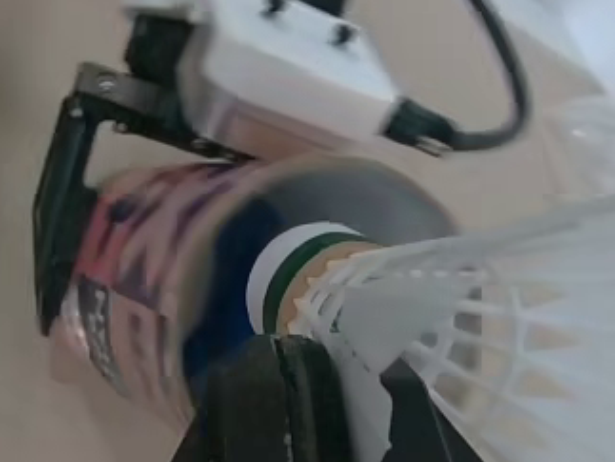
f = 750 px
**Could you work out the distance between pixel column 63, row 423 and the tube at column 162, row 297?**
11.7 cm

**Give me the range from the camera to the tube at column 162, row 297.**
14.6 cm

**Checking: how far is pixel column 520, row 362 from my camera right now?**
10.6 cm

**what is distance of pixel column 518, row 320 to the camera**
10.7 cm

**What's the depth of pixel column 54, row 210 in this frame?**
22.2 cm

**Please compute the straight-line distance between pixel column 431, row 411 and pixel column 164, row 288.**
8.5 cm

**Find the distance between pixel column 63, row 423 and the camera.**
23.8 cm

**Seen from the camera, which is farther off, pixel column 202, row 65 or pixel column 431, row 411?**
pixel column 202, row 65

